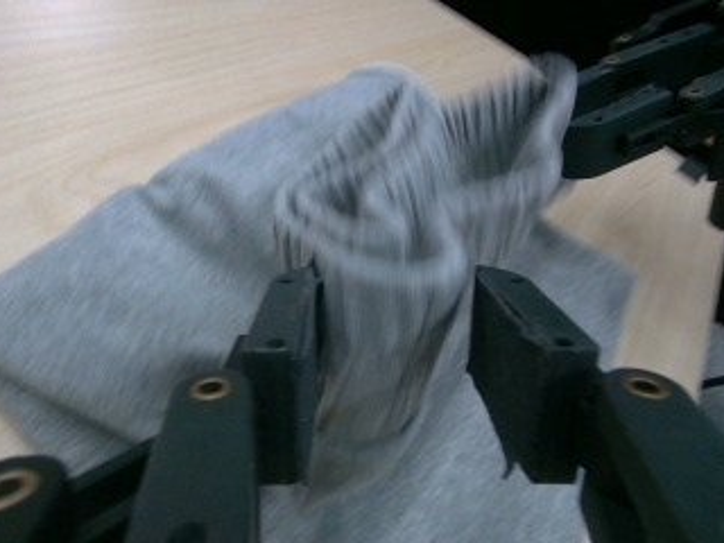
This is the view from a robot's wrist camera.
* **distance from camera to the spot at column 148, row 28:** 29.9cm
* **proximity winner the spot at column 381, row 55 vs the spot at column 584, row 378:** the spot at column 584, row 378
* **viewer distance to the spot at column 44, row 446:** 13.6cm
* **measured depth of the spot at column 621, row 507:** 6.4cm
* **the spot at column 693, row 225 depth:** 39.2cm
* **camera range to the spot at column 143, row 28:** 29.7cm
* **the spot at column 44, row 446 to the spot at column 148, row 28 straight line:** 26.0cm
